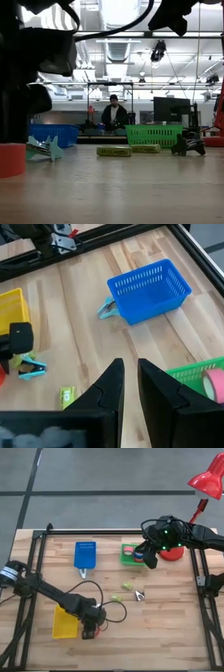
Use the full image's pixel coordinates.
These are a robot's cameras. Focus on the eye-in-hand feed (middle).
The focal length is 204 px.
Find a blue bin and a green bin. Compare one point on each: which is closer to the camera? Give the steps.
Blue bin: at (149, 289), depth ~ 50.2 cm
Green bin: at (190, 375), depth ~ 35.4 cm
Compare the depths: 35.4 < 50.2
Closer: green bin
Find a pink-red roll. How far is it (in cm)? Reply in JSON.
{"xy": [218, 384], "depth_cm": 31.3}
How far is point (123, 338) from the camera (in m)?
0.45
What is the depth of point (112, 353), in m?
0.44
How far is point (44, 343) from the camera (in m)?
0.48
